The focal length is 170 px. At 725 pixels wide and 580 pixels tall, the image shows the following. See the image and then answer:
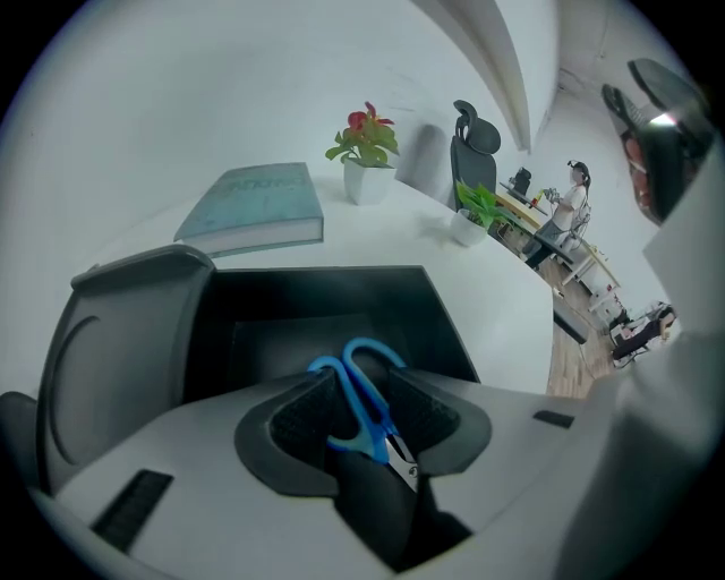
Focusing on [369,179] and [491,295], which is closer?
[491,295]

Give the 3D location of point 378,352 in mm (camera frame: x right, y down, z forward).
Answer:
(14, 49, 122)

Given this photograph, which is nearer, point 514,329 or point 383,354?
point 383,354

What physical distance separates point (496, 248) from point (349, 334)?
318 mm

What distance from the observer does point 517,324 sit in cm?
16.1

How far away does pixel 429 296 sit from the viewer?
104 millimetres

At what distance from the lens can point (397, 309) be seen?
0.469 feet

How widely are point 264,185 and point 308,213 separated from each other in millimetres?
121

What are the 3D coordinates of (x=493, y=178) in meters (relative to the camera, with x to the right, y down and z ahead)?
(0.602, -0.488, 0.577)

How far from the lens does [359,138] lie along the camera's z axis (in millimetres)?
205

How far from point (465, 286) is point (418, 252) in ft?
0.24

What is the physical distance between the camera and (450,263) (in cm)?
21.0

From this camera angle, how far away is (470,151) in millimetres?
426

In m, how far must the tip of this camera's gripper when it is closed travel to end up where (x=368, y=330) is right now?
0.03

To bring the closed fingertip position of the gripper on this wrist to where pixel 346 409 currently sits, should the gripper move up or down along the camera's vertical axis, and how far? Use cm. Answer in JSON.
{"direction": "down", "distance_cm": 3.1}

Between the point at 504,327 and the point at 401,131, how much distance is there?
0.66m

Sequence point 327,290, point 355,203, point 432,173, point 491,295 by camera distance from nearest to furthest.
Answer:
1. point 327,290
2. point 491,295
3. point 355,203
4. point 432,173

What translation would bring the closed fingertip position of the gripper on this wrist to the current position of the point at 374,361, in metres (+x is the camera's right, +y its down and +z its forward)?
(0.003, 0.003, 0.012)

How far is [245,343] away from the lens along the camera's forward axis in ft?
0.36

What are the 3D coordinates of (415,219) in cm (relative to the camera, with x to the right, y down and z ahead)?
(9.5, -11.5, 27.3)

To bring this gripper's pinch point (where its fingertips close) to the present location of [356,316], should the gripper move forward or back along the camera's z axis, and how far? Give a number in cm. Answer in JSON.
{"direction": "forward", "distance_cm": 3.0}

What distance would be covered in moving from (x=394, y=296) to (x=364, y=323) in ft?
0.11

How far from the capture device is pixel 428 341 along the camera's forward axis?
0.10 meters

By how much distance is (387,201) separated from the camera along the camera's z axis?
304 mm

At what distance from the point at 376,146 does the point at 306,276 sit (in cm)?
23.8

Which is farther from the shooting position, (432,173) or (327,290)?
(432,173)

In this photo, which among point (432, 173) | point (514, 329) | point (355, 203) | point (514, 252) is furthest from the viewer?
point (514, 252)
